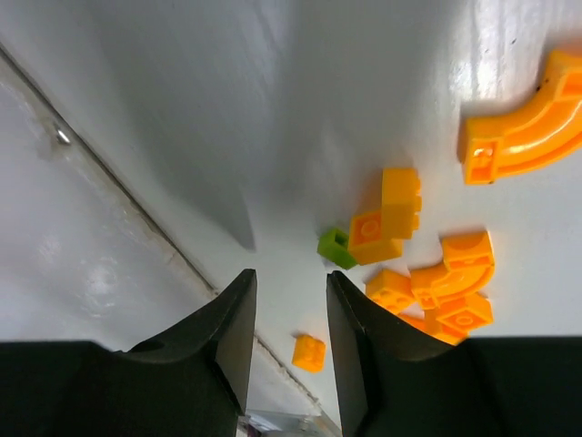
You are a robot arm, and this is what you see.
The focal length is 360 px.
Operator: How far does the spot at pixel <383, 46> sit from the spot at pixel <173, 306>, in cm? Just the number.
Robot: 16.7
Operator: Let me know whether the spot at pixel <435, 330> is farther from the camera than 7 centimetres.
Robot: yes
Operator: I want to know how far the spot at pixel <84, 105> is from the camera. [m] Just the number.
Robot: 0.117
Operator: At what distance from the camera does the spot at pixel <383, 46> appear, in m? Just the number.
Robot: 0.087
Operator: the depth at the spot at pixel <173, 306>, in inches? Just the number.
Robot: 7.7
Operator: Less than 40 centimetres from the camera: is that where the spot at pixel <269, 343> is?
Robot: yes
